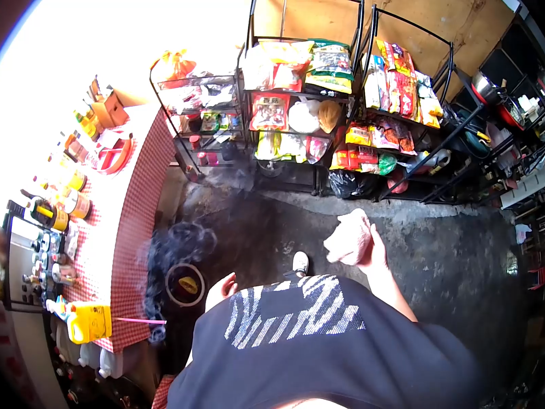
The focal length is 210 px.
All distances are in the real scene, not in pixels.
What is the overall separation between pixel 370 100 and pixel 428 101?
331 mm

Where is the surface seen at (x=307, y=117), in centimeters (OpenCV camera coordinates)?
(16.0, -41.6, 93.2)

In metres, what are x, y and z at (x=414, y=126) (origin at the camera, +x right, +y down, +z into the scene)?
(0.856, -0.487, 0.994)

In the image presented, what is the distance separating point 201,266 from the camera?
4.410ft

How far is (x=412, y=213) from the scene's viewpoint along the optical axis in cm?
152.4

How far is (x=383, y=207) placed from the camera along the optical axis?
5.069 ft

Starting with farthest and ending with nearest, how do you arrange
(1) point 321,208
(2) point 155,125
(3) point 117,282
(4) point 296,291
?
(1) point 321,208 > (2) point 155,125 > (3) point 117,282 > (4) point 296,291

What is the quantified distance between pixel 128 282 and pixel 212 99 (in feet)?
3.100

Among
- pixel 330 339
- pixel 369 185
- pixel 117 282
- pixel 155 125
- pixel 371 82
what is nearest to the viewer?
pixel 330 339

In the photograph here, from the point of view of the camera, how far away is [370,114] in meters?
0.933

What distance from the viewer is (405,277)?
4.474ft

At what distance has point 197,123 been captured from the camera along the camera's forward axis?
1.138 meters

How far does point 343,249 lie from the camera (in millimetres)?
483

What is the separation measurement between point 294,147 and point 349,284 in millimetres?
1015

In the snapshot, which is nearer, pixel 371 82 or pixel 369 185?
pixel 371 82

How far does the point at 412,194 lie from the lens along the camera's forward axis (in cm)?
154.7

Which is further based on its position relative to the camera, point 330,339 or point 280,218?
point 280,218

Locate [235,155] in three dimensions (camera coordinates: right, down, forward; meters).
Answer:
(-0.287, -0.378, 1.583)

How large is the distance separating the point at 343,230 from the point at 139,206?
0.865m

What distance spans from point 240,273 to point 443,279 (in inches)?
70.39

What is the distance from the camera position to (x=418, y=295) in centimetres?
132.5

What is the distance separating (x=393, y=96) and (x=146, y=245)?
4.371 ft

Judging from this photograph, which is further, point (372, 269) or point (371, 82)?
point (371, 82)
